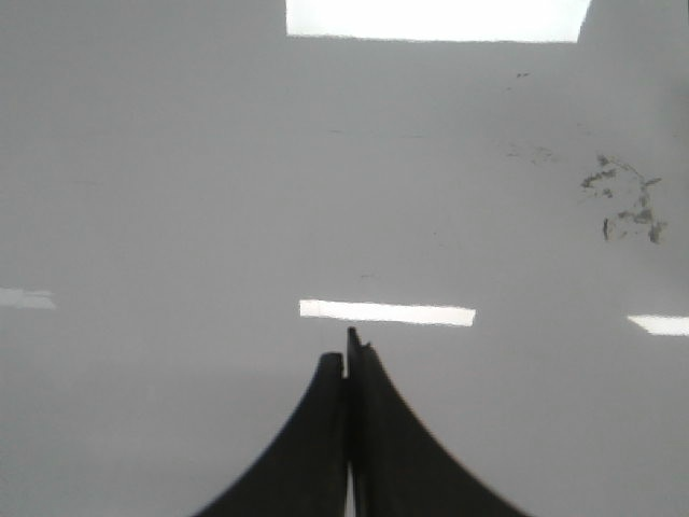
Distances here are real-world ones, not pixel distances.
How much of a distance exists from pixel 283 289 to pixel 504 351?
144 mm

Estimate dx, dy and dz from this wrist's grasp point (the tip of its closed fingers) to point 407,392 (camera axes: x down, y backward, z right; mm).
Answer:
(57, -206, 35)

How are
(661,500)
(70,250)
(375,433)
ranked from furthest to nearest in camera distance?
(70,250) → (661,500) → (375,433)

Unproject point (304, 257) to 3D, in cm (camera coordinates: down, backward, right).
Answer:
(0.7, -34.5, -2.9)

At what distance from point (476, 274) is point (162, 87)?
0.809 feet

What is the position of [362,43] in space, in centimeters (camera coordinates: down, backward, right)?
(-14.2, -36.9, 1.0)

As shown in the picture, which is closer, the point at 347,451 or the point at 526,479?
the point at 347,451

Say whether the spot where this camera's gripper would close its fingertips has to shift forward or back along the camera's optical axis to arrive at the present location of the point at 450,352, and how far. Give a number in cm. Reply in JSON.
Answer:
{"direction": "forward", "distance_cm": 21.1}

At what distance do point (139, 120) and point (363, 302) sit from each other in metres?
0.196

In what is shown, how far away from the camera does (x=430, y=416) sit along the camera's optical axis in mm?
320

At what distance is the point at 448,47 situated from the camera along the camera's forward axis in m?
0.369

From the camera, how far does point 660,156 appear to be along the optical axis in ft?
1.159

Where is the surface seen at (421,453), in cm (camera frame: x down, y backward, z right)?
(2.9, -7.5, 1.0)

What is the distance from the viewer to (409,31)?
369 mm

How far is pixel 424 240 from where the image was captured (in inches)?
13.57

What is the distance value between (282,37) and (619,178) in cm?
24.7

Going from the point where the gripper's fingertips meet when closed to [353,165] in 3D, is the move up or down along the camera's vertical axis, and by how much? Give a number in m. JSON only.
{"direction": "up", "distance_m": 0.087}

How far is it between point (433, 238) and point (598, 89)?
0.154 meters

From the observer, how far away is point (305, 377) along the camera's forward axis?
328 millimetres

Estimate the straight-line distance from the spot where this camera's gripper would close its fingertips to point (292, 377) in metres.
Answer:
0.219

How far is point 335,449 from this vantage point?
0.078 m

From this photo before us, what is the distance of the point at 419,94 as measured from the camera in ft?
1.191

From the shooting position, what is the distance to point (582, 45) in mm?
368

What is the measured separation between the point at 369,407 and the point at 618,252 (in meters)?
0.304

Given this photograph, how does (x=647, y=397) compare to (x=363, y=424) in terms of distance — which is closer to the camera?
(x=363, y=424)

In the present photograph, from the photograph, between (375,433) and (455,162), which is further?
(455,162)

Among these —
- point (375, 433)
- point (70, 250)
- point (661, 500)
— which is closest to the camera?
point (375, 433)
